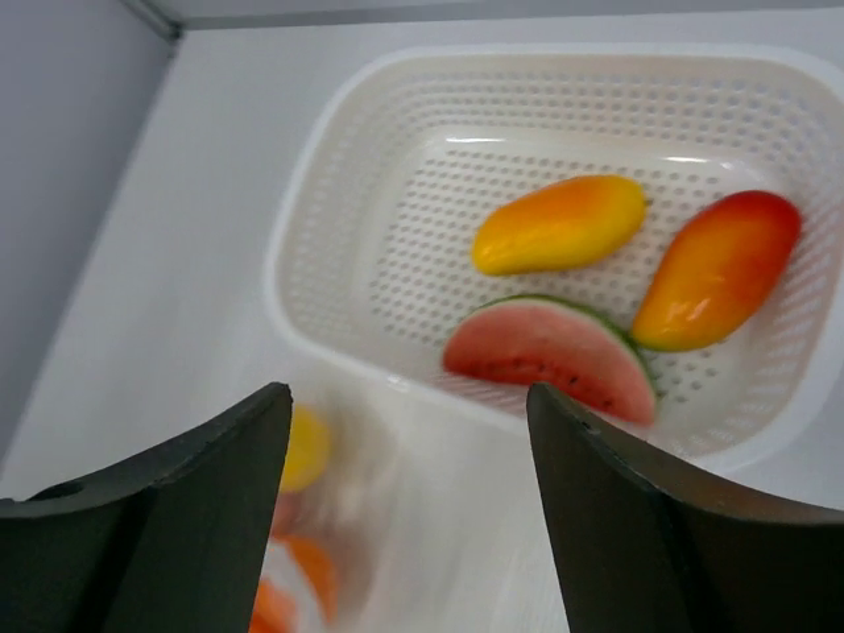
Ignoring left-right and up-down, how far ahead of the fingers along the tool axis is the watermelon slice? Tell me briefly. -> Around 0.131 m to go.
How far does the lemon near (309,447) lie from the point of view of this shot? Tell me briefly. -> I'd estimate 0.377 m.
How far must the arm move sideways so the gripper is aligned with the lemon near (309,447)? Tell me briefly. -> Roughly 0.078 m left for the lemon near (309,447).
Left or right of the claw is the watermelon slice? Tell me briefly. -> For the watermelon slice, it's right.
